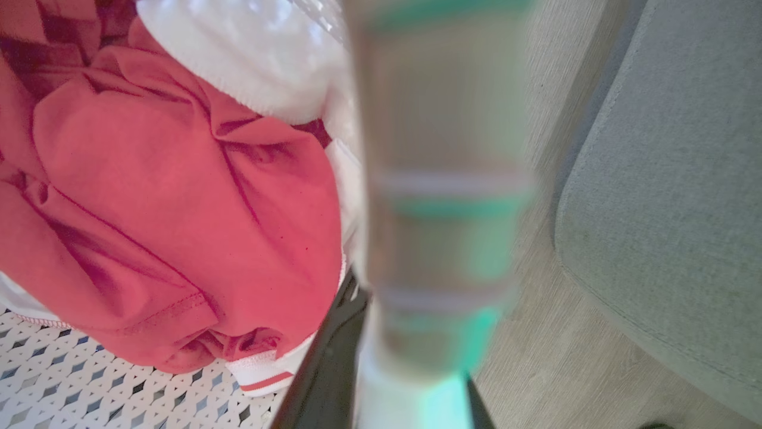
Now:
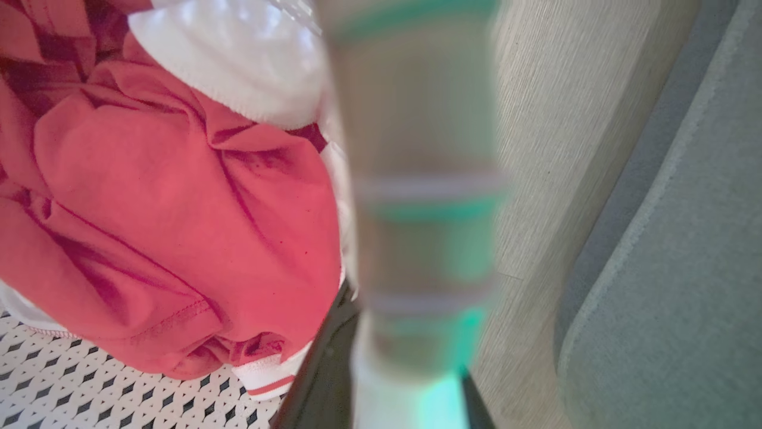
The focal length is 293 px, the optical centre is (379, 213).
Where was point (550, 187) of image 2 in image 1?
[544, 98]
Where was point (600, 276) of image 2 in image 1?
[588, 136]
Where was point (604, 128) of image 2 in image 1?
[587, 47]
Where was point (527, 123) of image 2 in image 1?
[526, 41]
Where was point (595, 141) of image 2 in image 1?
[580, 58]
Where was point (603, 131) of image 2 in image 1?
[587, 50]
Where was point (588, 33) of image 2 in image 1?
out of view
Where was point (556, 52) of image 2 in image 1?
out of view
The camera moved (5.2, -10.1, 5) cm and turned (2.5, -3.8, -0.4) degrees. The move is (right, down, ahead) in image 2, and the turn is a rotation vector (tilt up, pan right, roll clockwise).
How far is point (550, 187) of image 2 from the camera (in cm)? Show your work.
Match in image 1: (544, 98)
Lens distortion: small
Without the rotation = (544, 98) rotated by (-2.5, 3.8, 0.4) degrees = (568, 109)
Disparity in y = 109 - 187 = -78 px
Pixels from centre = 109 - 213 = -104 px
Depth = (focal length × move down - pixels from centre × move ahead) / disparity = (293 × (-10.1) - (-104) × 5) / (-78) = (-2959.3 - (-520)) / (-78) = -2439.3 / (-78) = 31.3 cm
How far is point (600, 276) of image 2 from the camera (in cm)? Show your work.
Match in image 1: (588, 136)
Lens distortion: small
Without the rotation = (588, 136) rotated by (-2.5, 3.8, 0.4) degrees = (617, 148)
Disparity in y = 148 - 276 = -128 px
Pixels from centre = 148 - 213 = -65 px
Depth = (focal length × move down - pixels from centre × move ahead) / disparity = (293 × (-10.1) - (-65) × 5) / (-128) = (-2959.3 - (-325)) / (-128) = -2634.3 / (-128) = 20.6 cm
